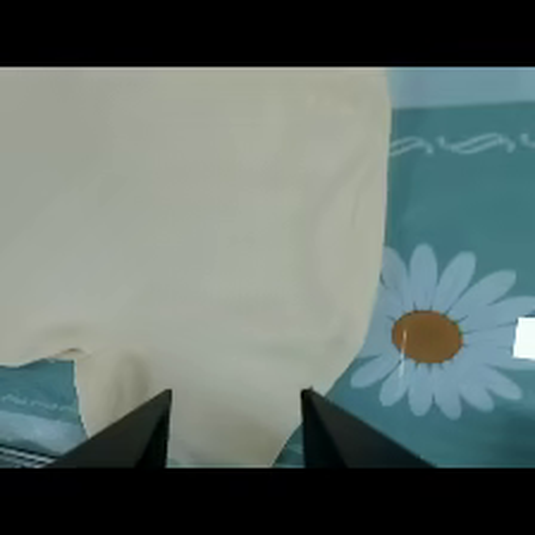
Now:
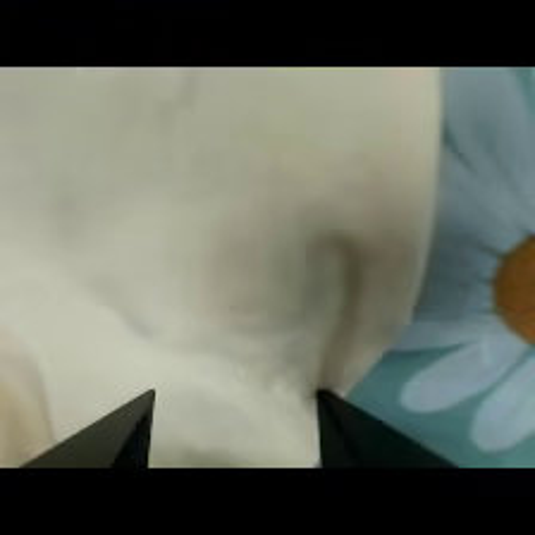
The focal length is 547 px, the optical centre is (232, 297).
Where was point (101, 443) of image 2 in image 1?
on the gripper
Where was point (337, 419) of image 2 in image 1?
on the gripper
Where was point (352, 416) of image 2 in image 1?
on the gripper
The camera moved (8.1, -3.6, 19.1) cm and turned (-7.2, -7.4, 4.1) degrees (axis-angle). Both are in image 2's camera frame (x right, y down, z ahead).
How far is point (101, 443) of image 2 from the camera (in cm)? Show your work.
In image 1: it moves with the camera, so can't triangulate
Depth by eye ≈ 14.5 cm
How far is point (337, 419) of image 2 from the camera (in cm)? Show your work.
In image 1: it moves with the camera, so can't triangulate
Depth by eye ≈ 17.1 cm
